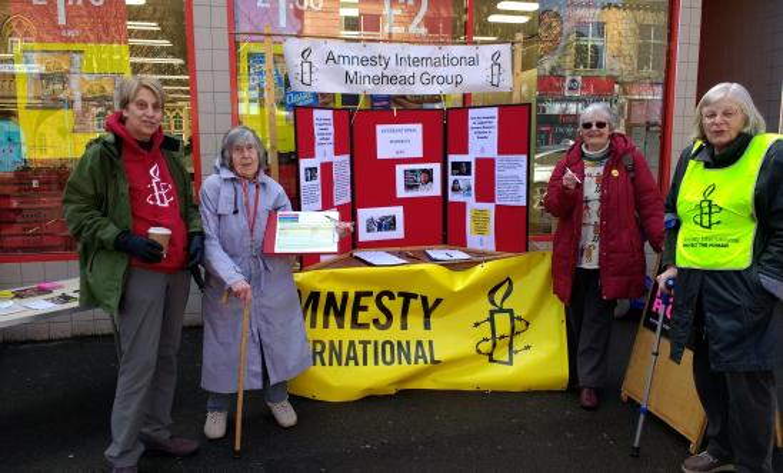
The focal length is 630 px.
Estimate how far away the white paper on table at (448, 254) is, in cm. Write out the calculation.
Opposite edges: (427, 255), (469, 254)
True span: about 30.2 cm
Span in the image = sqrt((469 - 427)^2 + (255 - 254)^2) = 42 px
Depth = focal length * true span / span in the image = 630 * 30.2 / 42 = 453.0 cm
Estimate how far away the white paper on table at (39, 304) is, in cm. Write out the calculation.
Opposite edges: (23, 305), (55, 303)
True span: about 19.2 cm
Span in the image = sqrt((55 - 23)^2 + (305 - 303)^2) = 32 px
Depth = focal length * true span / span in the image = 630 * 19.2 / 32 = 378.0 cm
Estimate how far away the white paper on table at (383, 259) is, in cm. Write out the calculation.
Opposite edges: (352, 253), (408, 263)
True span: about 39.6 cm
Span in the image = sqrt((408 - 352)^2 + (263 - 253)^2) = 57 px
Depth = focal length * true span / span in the image = 630 * 39.6 / 57 = 437.7 cm
